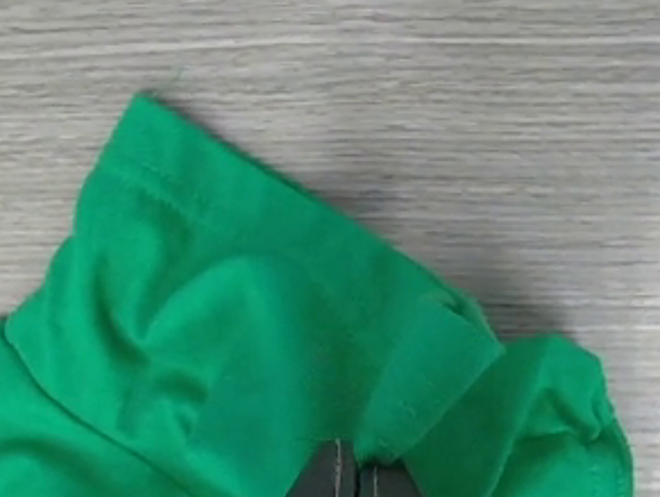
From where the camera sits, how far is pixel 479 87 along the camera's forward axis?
22.9 cm

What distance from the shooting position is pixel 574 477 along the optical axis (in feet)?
0.718

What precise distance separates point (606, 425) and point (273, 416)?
0.281 feet

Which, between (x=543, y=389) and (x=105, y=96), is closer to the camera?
(x=543, y=389)

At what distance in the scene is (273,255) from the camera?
0.230m

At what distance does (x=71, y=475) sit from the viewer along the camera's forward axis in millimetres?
246

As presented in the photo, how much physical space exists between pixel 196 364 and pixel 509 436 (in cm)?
8.3

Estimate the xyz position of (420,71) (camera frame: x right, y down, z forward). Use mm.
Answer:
(23, -44, 231)

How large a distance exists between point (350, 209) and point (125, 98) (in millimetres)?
66

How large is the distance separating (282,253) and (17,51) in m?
0.088

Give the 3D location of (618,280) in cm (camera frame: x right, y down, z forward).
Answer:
(7.6, 0.8, 23.0)

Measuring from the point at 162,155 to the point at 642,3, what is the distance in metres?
0.126

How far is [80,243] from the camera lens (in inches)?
9.33

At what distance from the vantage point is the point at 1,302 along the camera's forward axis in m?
0.253

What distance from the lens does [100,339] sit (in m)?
0.238

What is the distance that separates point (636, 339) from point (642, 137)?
0.172ft

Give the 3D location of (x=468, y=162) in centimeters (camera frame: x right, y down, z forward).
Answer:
(3.6, -2.2, 23.2)

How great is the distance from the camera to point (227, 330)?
230 millimetres

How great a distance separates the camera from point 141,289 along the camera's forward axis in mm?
235
